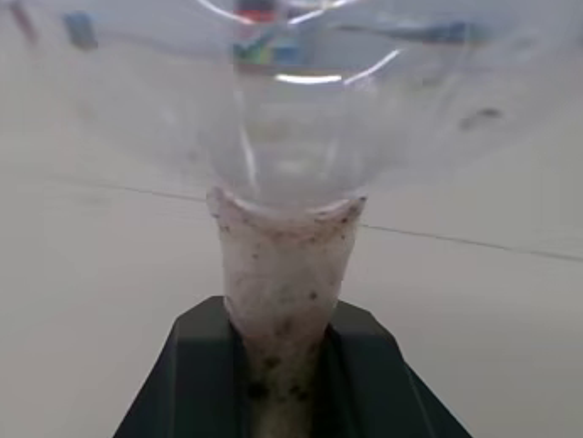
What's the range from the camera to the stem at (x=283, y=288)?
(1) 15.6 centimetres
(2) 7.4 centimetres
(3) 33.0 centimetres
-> (2) 7.4 centimetres
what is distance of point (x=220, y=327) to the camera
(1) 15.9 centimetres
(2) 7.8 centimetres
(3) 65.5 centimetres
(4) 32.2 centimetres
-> (2) 7.8 centimetres
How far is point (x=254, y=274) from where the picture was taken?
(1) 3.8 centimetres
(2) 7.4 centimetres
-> (2) 7.4 centimetres
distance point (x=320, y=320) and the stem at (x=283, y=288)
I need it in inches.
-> 0.3 inches.
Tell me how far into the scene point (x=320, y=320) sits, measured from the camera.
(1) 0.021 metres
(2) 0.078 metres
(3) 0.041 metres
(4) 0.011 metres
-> (2) 0.078 metres
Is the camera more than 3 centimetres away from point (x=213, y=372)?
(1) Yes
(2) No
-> (1) Yes
